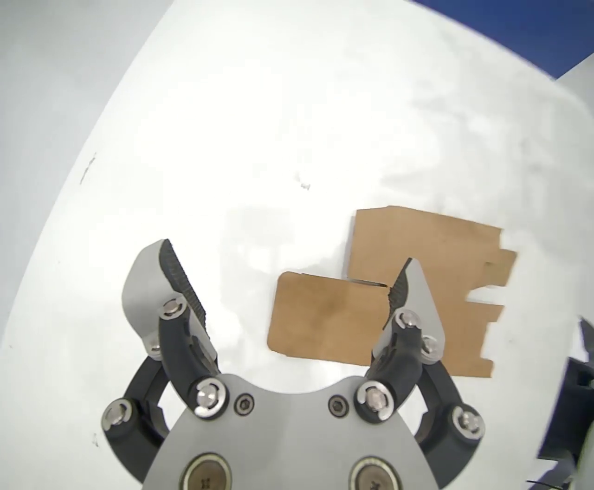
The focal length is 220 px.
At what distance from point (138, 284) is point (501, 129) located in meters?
0.387

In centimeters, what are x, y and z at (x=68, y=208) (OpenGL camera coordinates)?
(-22.2, 4.3, -21.0)

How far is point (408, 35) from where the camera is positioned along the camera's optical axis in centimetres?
25.2

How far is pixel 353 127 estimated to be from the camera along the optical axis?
0.237 metres

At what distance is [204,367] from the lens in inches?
2.63

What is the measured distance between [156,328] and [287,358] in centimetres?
16.2

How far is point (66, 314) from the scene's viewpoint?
0.200 meters

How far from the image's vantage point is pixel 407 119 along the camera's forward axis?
241 millimetres

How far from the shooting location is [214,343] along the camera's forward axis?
208mm

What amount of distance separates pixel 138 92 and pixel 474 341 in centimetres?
43.8

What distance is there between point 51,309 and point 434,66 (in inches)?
19.54

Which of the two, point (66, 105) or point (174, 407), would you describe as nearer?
point (174, 407)

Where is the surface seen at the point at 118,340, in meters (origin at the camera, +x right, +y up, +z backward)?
(-0.162, -0.085, -0.202)

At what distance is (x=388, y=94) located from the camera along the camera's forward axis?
0.243 metres

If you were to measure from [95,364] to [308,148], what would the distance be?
0.981 feet

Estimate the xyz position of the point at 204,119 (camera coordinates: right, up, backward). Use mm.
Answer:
(-89, 139, -229)

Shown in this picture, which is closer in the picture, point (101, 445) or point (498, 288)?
point (101, 445)

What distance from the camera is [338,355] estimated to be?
211mm

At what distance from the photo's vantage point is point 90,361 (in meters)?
0.198

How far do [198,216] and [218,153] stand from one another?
0.226ft
